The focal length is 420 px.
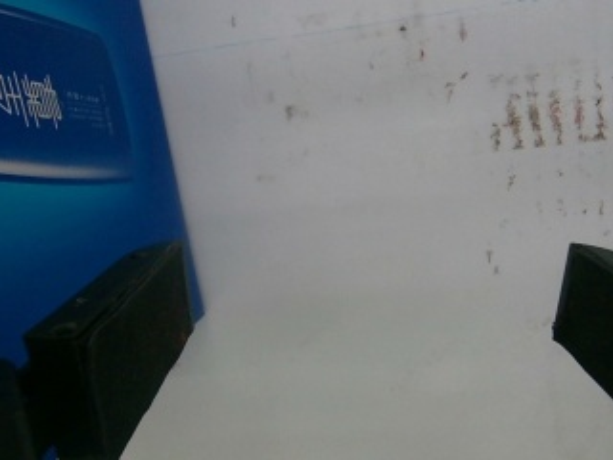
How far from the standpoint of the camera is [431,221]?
24.2 centimetres

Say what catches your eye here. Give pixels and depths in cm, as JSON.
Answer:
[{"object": "box", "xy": [18, 173], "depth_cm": 14.3}]

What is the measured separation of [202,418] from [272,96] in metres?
0.221

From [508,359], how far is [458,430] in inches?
2.33

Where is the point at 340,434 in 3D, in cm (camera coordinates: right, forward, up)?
(2.3, 28.0, -13.9)

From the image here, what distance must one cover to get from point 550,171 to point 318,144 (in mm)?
133

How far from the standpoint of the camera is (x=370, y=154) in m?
0.239

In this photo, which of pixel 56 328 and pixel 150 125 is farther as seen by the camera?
pixel 150 125

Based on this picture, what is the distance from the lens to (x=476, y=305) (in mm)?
249

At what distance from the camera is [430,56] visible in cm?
22.4

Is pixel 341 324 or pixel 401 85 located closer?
pixel 401 85

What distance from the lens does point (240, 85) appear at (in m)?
0.241

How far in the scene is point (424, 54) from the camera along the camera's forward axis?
224 mm

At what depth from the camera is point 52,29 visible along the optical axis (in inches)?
6.59

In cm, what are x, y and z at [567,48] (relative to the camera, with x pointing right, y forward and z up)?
(14.0, 21.3, 9.7)

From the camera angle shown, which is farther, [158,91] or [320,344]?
[320,344]

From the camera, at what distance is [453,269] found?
24.6 cm

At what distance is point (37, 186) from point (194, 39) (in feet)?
0.436
